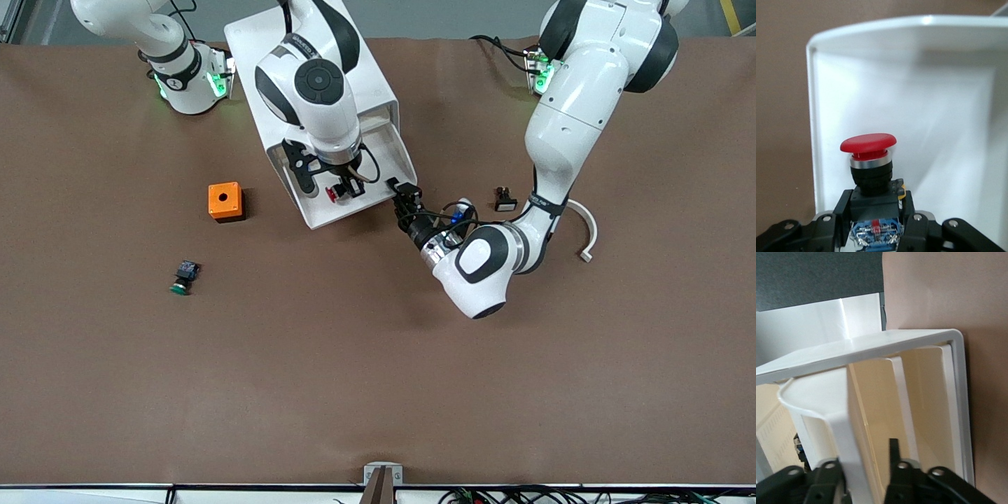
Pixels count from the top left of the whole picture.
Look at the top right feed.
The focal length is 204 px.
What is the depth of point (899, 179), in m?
0.154
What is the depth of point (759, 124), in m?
0.313
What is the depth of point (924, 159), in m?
0.179
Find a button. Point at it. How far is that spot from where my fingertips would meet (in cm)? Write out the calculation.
Where the fingertips would meet: pixel (877, 200), depth ≈ 16.4 cm
Button: pixel (868, 143), depth ≈ 13.2 cm
Forward = object depth − fingertip depth = 13.2 − 16.4 = -3.2 cm
Right of the fingertips ≈ -0.3 cm
Down from the fingertips ≈ -4.9 cm
Total distance = √(forward² + right² + down²) = √((-3.2)² + (-0.3)² + (-4.9)²) = 5.9 cm
